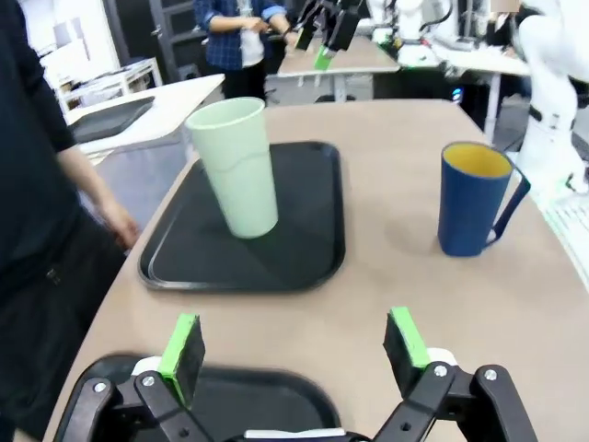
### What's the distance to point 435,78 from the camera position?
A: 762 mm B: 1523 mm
B

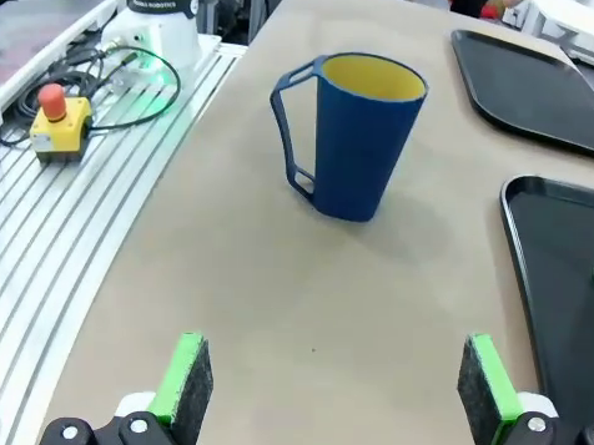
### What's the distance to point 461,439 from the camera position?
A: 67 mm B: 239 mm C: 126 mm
B

